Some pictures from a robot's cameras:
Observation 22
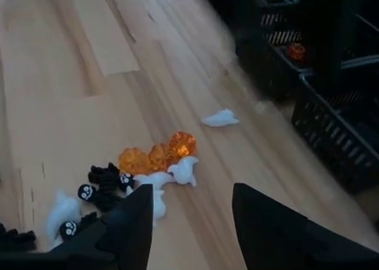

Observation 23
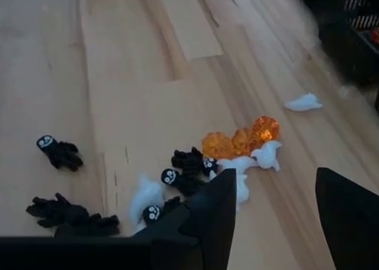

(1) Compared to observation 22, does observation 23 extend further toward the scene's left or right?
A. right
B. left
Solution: B. left
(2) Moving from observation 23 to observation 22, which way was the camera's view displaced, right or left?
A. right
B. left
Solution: A. right
